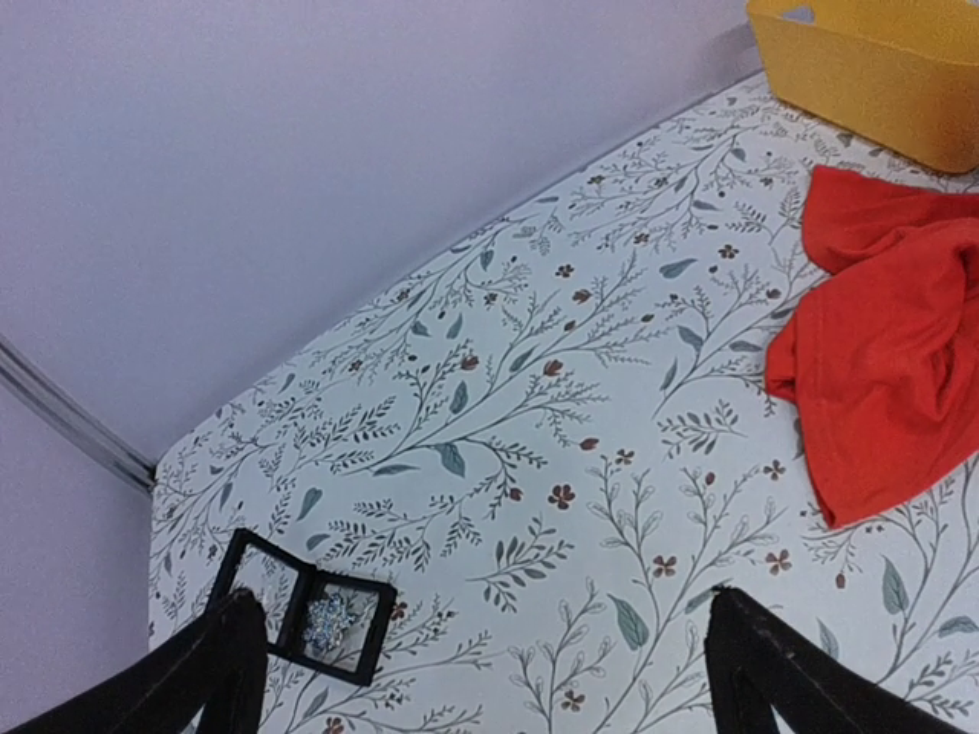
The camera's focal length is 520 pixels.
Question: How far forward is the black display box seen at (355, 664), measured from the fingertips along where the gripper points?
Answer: Around 11.0 centimeters.

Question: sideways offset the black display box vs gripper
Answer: Left by 8.2 centimeters.

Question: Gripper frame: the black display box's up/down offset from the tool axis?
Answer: Down by 20.6 centimeters.

